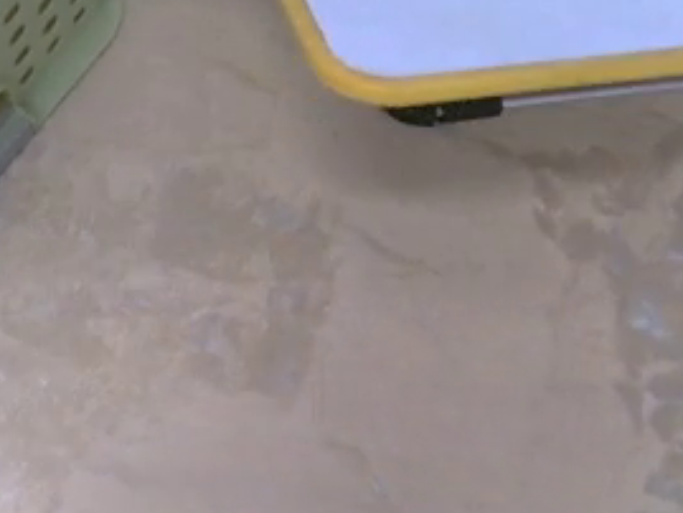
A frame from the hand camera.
Operator: Quick one: depth of point 255,194?
Robot: Approx. 15.3 in.
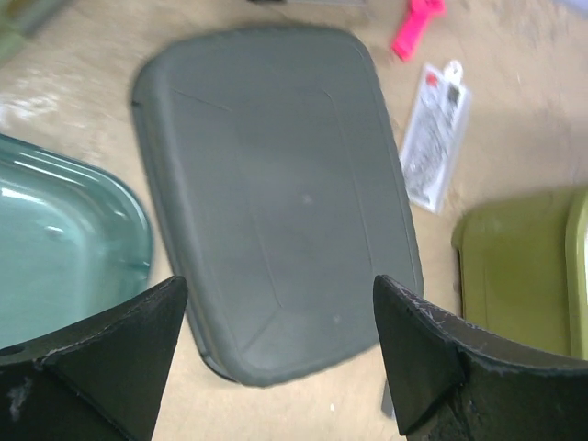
Operator: Quick one: depth of point 313,277?
Robot: Approx. 13.0 in.
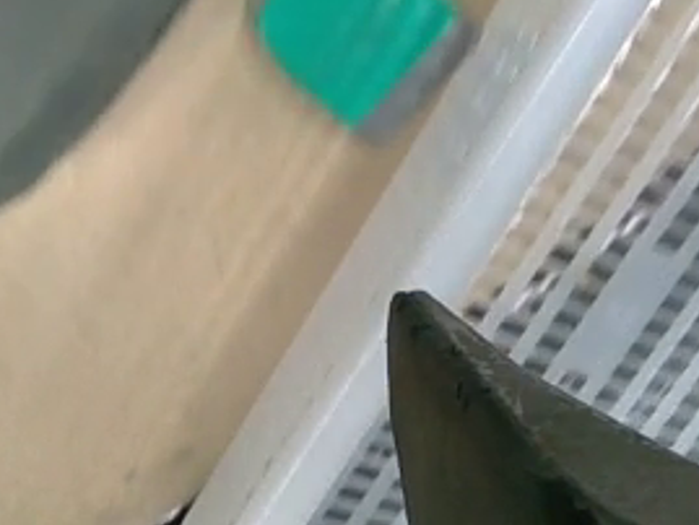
Operator: Quick one: depth of point 544,430?
Robot: Approx. 3.8 in.
